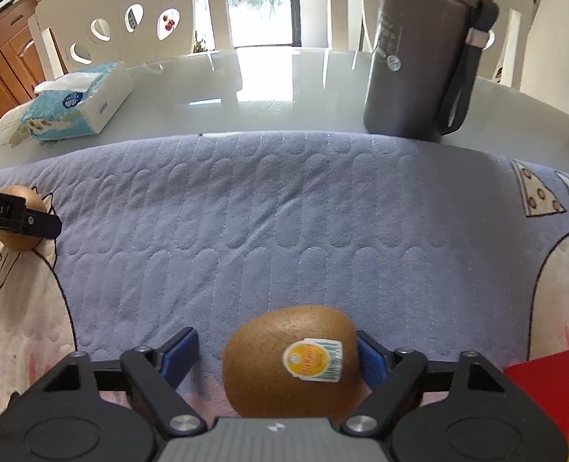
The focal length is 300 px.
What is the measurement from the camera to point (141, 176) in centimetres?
20.6

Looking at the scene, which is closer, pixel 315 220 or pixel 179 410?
pixel 179 410

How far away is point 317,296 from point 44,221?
188mm

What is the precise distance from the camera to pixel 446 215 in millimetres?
181

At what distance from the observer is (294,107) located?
0.280 metres

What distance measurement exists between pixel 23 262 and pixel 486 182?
1.240 ft

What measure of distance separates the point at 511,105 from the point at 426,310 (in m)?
0.344

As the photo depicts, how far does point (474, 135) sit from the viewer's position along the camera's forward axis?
257 mm

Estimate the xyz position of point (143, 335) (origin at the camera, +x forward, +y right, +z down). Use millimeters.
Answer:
(157, -84, 60)

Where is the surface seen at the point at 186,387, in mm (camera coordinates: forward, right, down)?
(142, -54, 84)

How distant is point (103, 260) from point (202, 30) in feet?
1.307

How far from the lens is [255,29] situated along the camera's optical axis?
1515 millimetres

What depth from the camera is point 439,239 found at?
0.573 ft

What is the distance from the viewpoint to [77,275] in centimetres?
17.6

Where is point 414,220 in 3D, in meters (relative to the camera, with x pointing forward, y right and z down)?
(0.181, 0.083, -0.008)

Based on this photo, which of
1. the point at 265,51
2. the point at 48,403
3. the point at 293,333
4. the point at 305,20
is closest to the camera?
the point at 48,403

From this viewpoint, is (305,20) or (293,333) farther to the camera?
(305,20)

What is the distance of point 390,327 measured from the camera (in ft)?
0.505

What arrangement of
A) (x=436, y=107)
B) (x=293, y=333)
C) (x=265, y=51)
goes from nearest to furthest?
1. (x=293, y=333)
2. (x=436, y=107)
3. (x=265, y=51)

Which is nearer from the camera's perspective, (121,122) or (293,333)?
(293,333)

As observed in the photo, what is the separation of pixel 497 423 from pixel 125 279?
19.9 centimetres

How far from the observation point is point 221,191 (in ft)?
0.646

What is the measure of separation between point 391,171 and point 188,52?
39.7 centimetres
